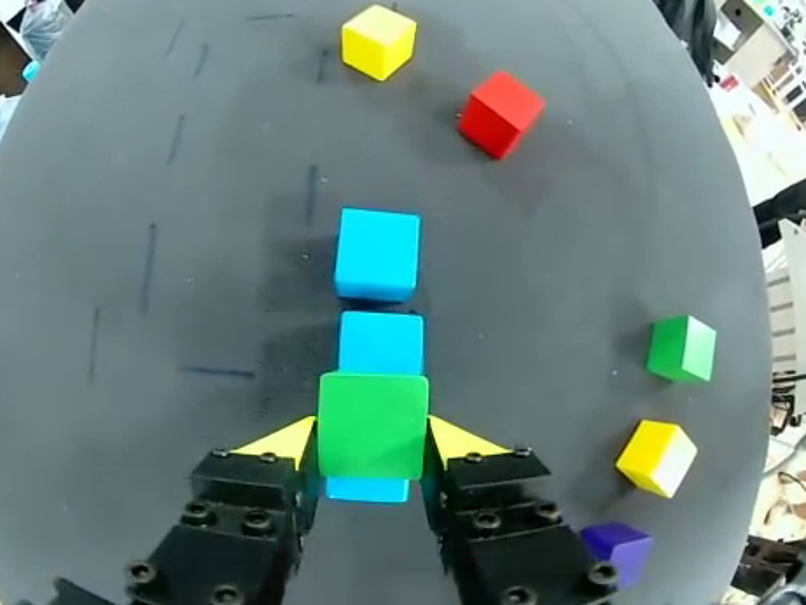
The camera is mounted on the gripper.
Operator: If a box is put right beside the red cube at 502,107 on its right-hand side in the picture, is it horizontally closer to the green cube at 371,413 than the red cube at 502,107 is?
Robot: no
Operator: Would shifting the blue cube at 378,240 a little to the left in the picture bring it closer to the red cube at 502,107 there?
Robot: no
Operator: If y counts upward from the bottom of the image, does max(y of the green cube at 371,413, y of the red cube at 502,107) equal the y of the green cube at 371,413?
Robot: no
Operator: A curtain is raised over the photo from its bottom edge. Which of the green cube at 371,413 or the blue cube at 378,240 gets covered first?
Robot: the green cube
Operator: Suppose a depth sensor's output is colored so far things are bright and near things are dark. Which of the yellow cube at 378,37 or the green cube at 371,413 shows up darker?
Robot: the green cube
